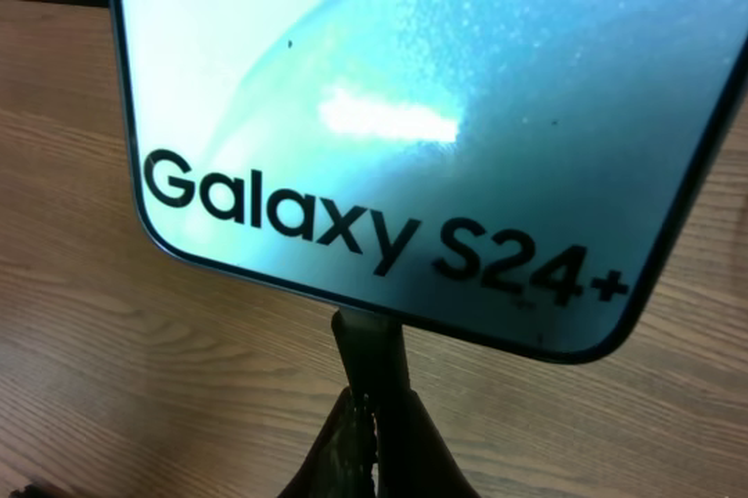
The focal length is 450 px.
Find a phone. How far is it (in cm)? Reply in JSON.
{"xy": [425, 161], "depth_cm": 5.2}
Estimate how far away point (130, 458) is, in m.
0.433
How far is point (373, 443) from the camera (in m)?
0.069
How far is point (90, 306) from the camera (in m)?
0.463
